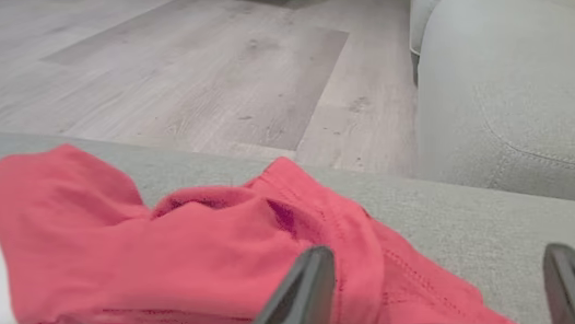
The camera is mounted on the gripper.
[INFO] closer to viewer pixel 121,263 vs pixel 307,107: pixel 121,263
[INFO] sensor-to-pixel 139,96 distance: 1.46 metres
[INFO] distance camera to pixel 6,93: 1.42 metres
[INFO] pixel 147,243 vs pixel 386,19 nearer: pixel 147,243
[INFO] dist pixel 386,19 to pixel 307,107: 1.28 metres
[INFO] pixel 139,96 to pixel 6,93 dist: 0.27 metres
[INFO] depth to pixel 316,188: 0.24 metres
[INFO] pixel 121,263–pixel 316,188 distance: 0.09 metres
